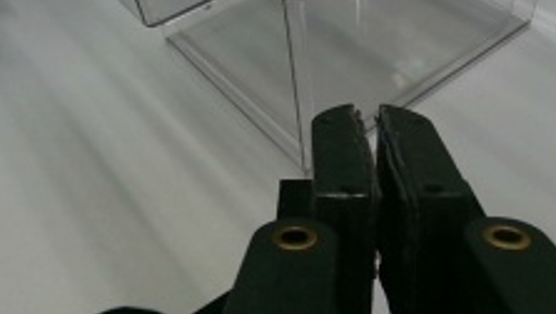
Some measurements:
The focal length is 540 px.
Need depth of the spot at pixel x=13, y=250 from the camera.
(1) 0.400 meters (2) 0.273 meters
2
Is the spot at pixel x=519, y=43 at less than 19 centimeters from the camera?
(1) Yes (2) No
2
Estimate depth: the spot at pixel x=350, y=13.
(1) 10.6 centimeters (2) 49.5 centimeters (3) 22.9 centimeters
3
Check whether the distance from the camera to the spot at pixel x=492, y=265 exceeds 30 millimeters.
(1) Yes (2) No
1
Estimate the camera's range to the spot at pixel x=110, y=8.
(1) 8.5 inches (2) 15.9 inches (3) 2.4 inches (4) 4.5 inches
2
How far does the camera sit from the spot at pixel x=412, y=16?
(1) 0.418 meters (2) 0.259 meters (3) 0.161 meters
2
